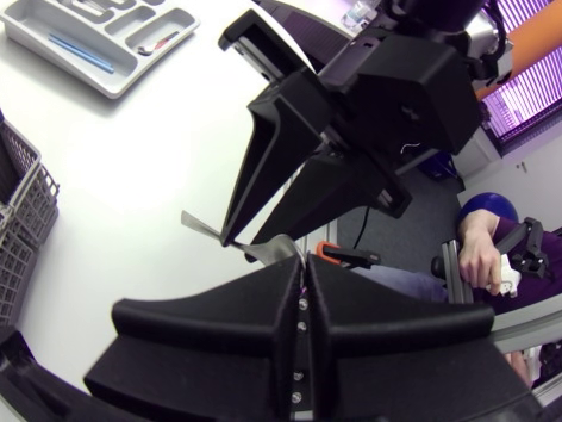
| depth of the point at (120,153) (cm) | 30 |
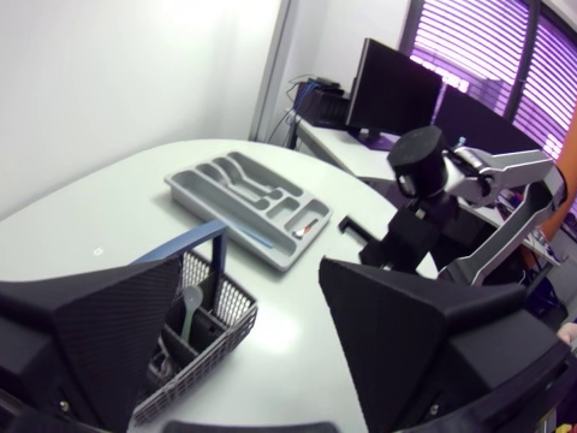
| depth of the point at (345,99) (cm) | 137 |
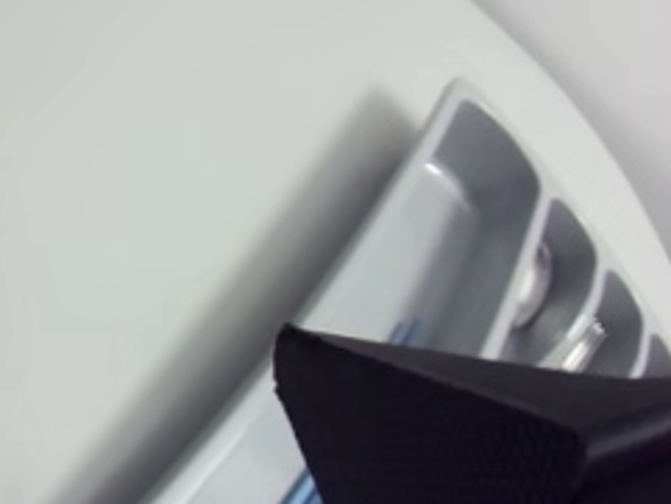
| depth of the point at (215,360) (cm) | 27 |
